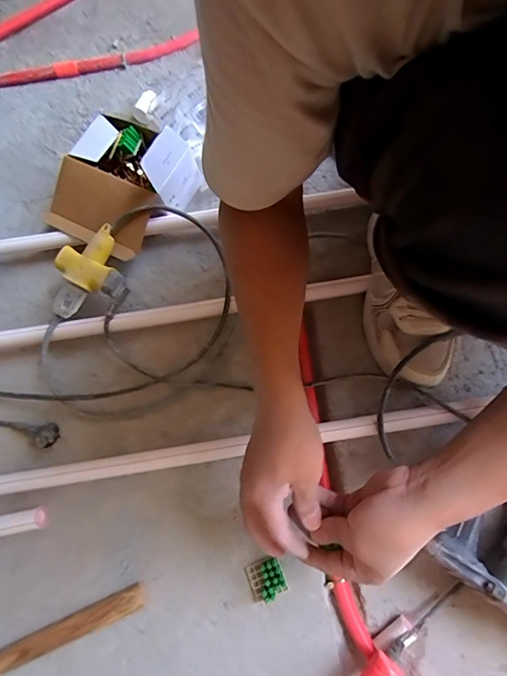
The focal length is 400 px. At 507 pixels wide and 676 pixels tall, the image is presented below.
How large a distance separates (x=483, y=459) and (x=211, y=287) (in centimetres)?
43.7

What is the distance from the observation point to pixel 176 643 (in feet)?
1.59

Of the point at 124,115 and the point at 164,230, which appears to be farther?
the point at 124,115

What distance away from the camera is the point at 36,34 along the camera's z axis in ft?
2.81

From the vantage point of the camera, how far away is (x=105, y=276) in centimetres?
58.7

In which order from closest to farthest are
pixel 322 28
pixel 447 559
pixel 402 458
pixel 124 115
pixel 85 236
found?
1. pixel 322 28
2. pixel 447 559
3. pixel 402 458
4. pixel 85 236
5. pixel 124 115

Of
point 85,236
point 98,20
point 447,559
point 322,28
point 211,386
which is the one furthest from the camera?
point 98,20

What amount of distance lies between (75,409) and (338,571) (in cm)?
41.2

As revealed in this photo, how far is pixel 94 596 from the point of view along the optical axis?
1.672 feet

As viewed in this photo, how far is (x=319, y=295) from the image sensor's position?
59.7 centimetres

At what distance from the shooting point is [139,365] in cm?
59.5

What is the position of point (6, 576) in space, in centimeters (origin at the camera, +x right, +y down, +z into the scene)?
(-32.0, 30.9, 52.5)

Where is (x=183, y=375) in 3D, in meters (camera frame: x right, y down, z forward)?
(-0.100, 0.053, 0.576)

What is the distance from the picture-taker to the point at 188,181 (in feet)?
2.15

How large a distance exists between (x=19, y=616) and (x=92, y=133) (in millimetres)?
691

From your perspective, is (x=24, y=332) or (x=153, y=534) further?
(x=24, y=332)

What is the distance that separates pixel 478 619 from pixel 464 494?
25.7 cm

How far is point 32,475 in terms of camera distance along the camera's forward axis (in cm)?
53.0

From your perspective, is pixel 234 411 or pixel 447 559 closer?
pixel 447 559

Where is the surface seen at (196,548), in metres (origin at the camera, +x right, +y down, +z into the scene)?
(-0.073, 0.270, 0.519)

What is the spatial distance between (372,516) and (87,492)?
38.9cm

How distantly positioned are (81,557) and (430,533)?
1.426ft

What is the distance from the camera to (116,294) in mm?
588
